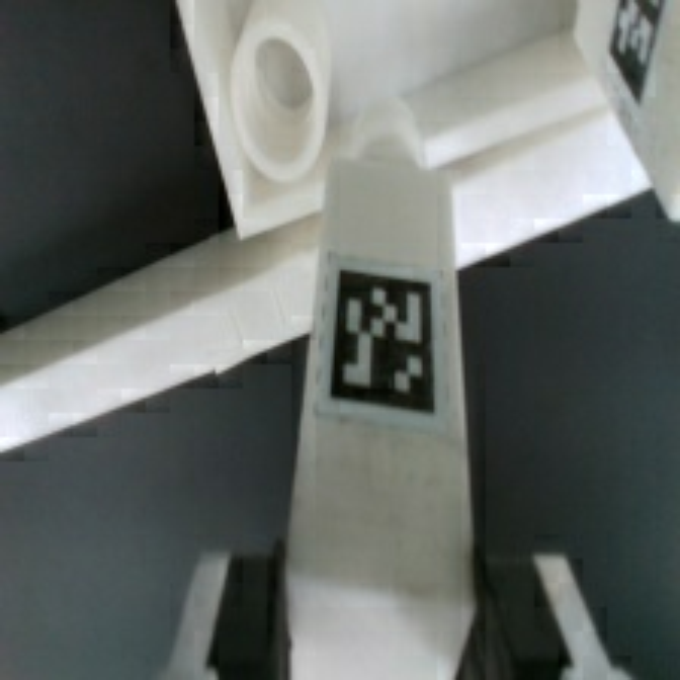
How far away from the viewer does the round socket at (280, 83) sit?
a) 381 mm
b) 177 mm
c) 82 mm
b
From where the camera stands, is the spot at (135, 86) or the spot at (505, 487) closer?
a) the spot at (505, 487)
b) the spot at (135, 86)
b
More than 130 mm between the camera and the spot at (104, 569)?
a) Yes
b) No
a
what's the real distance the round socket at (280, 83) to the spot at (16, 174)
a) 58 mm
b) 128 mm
b
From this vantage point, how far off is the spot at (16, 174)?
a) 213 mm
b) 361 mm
a
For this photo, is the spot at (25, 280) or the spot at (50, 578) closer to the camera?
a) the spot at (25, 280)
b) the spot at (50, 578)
a
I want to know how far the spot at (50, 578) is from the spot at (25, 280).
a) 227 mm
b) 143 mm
b
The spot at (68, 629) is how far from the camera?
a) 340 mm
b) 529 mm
a
